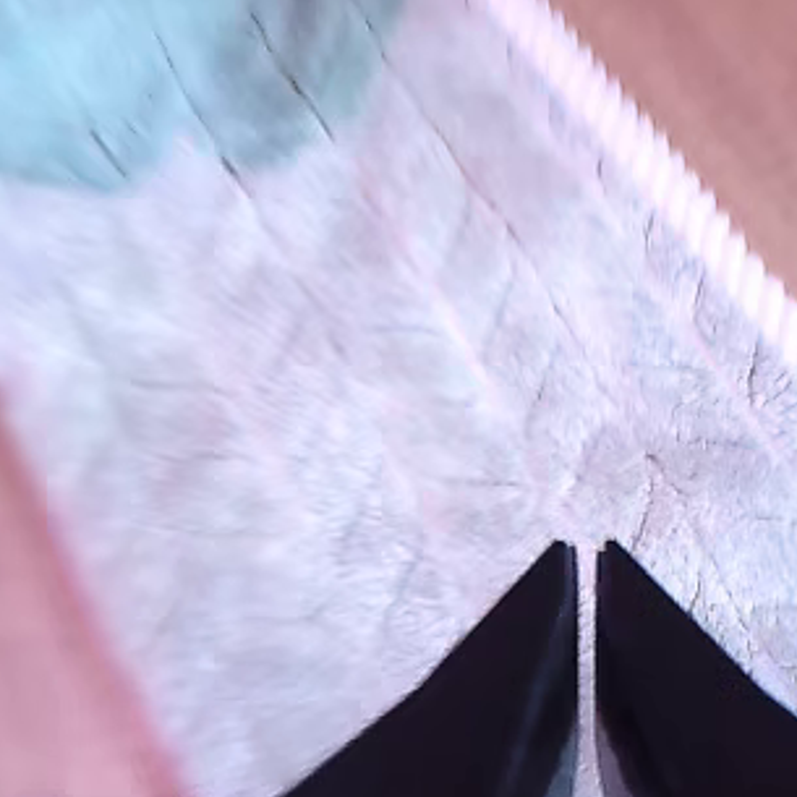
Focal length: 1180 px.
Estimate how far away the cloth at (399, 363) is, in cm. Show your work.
Actual span ≈ 14.7 cm
Edges: (62, 539), (709, 202)
Span in the image = √((709 − 62)² + (539 − 202)²) = 730 px
Distance from the camera = focal length × actual span ÷ span in the image = 1180 × 14.7 ÷ 730 = 23.8 cm
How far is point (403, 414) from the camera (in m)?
0.231
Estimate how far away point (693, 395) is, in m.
0.236
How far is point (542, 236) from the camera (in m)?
0.249
